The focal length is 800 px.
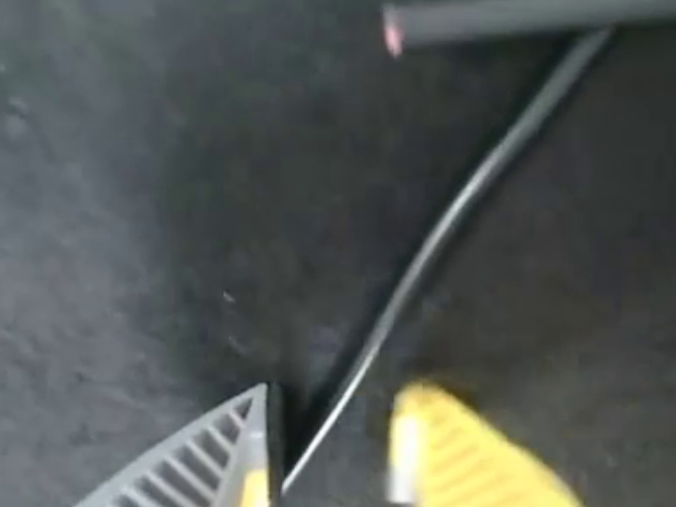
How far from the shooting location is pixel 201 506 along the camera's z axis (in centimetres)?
9.9

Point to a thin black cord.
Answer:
(479, 172)

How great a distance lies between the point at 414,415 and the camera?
0.113 m

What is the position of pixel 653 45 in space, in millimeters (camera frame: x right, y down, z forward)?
(37, -24, 97)

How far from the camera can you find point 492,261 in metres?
0.108

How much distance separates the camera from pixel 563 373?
11.7 cm

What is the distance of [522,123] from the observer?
3.94 inches

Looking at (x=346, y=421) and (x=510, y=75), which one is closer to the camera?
(x=510, y=75)

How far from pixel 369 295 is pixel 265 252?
0.016m

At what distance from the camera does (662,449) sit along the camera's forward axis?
4.87 inches

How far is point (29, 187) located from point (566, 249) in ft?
0.230

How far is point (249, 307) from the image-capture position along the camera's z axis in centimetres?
11.0

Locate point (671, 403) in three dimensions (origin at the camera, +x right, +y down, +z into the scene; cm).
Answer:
(4.9, 2.2, 12.0)

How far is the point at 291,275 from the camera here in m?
0.108

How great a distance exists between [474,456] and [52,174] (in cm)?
6.2

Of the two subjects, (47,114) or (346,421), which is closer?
(47,114)

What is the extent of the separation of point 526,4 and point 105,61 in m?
0.049
